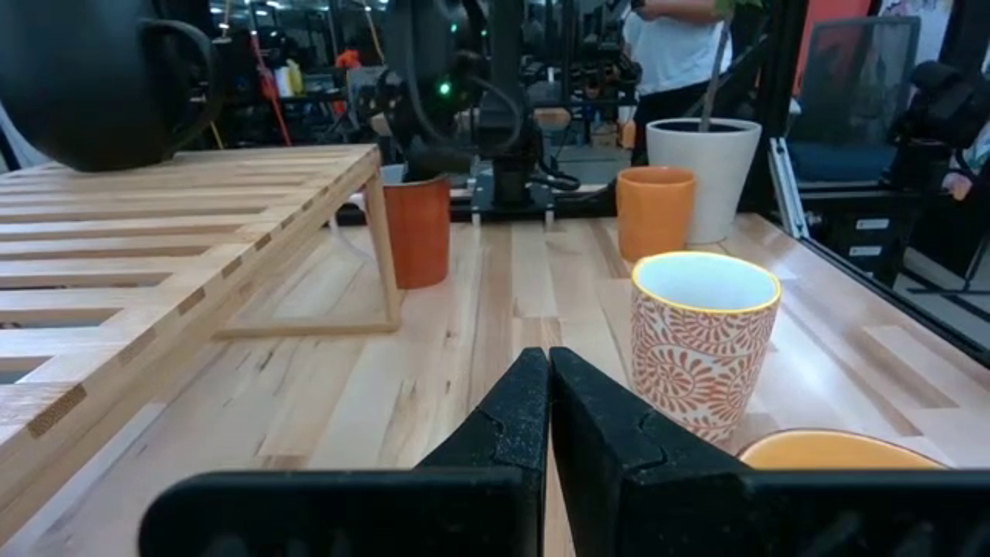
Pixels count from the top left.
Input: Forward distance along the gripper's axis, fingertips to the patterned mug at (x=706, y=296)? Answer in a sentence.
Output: That'd be 23.0 centimetres.
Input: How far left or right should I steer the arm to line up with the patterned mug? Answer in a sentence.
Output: It's 13.4 centimetres right.
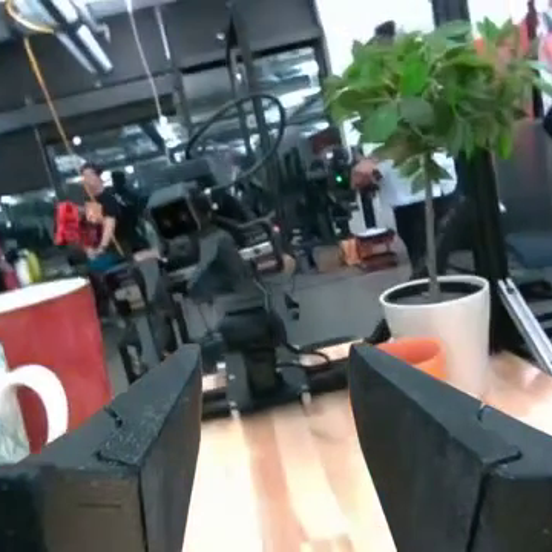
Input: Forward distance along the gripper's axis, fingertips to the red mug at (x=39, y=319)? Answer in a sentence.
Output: That'd be 19.9 centimetres.
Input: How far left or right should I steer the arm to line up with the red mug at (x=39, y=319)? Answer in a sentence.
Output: It's 13.6 centimetres left.
